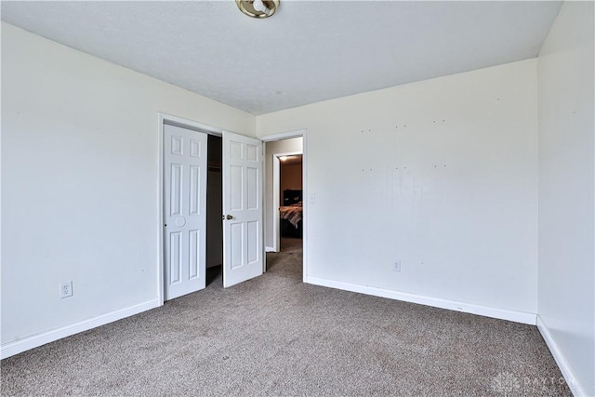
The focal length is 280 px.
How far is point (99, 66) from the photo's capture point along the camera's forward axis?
7.97ft

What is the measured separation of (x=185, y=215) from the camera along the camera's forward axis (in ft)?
10.6

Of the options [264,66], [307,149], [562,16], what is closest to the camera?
[562,16]

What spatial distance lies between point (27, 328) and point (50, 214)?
0.84 metres

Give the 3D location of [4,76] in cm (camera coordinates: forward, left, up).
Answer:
(194, 203, 84)

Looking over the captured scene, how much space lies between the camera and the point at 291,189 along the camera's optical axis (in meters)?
9.54

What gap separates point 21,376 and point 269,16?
277 centimetres

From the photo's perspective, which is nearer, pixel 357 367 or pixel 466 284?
pixel 357 367

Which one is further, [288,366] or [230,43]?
[230,43]

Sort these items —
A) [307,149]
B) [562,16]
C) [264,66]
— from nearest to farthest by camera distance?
1. [562,16]
2. [264,66]
3. [307,149]

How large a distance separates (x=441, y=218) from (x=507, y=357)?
126 centimetres

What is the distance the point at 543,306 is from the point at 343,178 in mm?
2136

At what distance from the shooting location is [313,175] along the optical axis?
3.61 metres

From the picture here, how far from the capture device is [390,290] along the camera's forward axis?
3.09 meters

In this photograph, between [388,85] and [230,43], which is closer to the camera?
[230,43]

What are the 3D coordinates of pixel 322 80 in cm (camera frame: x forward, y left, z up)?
(291, -26, 123)

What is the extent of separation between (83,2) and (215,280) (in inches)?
121

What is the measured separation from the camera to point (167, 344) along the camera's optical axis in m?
2.10

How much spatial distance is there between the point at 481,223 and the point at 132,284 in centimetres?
334

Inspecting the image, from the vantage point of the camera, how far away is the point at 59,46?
220 centimetres

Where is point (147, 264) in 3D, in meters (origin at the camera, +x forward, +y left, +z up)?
(2.79, 1.49, -0.66)

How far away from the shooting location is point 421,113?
115 inches

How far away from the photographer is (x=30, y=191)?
204cm
